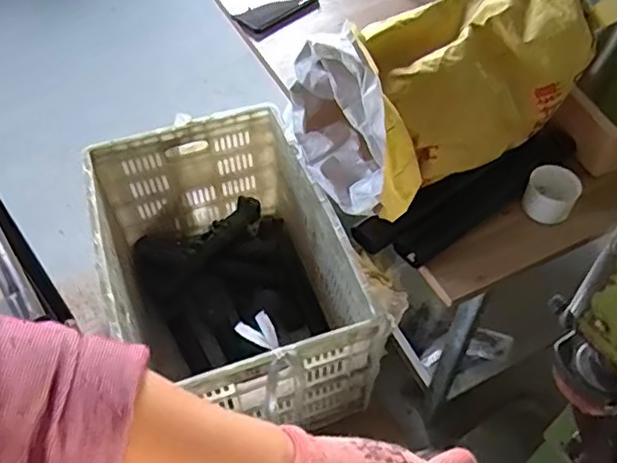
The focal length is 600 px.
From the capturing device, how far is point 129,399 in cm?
29.1

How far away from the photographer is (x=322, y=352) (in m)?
1.122

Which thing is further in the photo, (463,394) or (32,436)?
(463,394)

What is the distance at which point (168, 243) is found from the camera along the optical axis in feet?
5.399

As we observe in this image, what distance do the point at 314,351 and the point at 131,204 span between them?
2.394 feet

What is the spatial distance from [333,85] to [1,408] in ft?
1.752

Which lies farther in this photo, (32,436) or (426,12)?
(426,12)

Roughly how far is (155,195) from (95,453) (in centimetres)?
134.7

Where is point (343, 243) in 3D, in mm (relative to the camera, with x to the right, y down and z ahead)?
(71, 25, 1202)

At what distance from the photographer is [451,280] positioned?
73.7cm

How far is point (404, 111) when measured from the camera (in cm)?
70.1

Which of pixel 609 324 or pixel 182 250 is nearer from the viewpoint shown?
pixel 609 324

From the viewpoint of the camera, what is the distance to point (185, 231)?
173.1 centimetres

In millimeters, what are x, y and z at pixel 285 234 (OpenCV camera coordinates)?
(-67, 10, 1729)

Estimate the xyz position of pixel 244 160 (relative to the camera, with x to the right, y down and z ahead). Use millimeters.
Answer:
(-171, -191, 1594)

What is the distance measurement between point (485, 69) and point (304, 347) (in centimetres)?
57.8

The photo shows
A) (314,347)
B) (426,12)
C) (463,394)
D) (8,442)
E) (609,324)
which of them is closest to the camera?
(609,324)

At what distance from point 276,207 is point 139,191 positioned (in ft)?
1.269

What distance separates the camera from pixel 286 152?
1587mm

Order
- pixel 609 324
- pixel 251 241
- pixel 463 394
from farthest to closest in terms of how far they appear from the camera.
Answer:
pixel 251 241 → pixel 463 394 → pixel 609 324

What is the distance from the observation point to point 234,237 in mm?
1609

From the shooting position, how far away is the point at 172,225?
1693mm

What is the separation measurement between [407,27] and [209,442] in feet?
1.995
